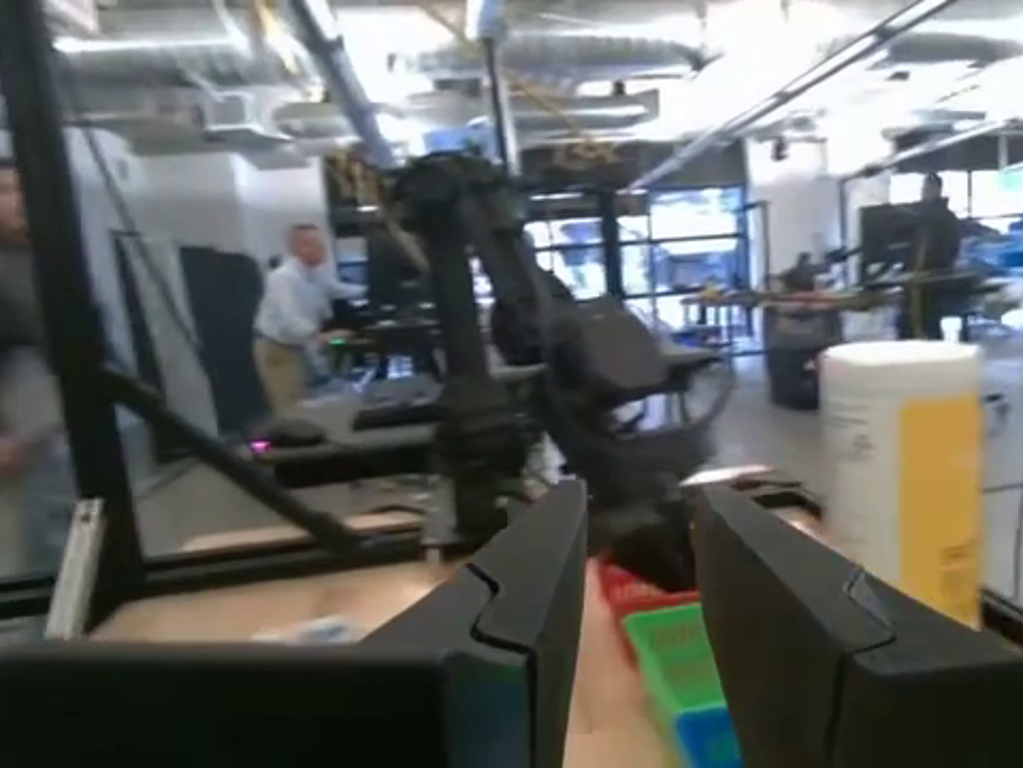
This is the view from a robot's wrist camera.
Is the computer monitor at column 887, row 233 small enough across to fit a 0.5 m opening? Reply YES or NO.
YES.
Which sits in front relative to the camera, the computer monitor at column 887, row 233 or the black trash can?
I'd say the computer monitor.
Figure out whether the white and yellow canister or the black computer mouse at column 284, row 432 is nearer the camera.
The white and yellow canister is in front.
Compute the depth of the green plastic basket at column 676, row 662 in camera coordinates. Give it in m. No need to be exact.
Looks like 0.46 m.
